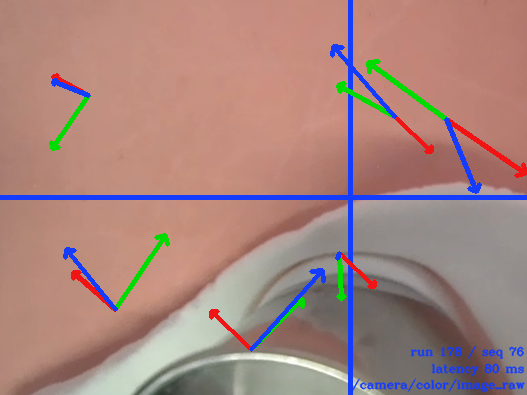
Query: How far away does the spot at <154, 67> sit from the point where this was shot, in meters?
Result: Approximately 0.143 m
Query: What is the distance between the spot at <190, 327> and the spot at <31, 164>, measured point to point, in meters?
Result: Approximately 0.061 m
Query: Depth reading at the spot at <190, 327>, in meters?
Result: Approximately 0.144 m
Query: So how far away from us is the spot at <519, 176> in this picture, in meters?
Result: Approximately 0.100 m
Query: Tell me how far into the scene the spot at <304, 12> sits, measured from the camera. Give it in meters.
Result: Approximately 0.120 m
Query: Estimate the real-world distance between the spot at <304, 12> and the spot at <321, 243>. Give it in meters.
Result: Approximately 0.047 m
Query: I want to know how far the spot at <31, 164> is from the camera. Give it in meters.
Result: Approximately 0.169 m
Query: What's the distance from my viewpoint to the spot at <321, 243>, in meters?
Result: Approximately 0.120 m
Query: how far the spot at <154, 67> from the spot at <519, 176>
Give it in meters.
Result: Approximately 0.090 m
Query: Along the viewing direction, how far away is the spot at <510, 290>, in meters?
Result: Approximately 0.101 m
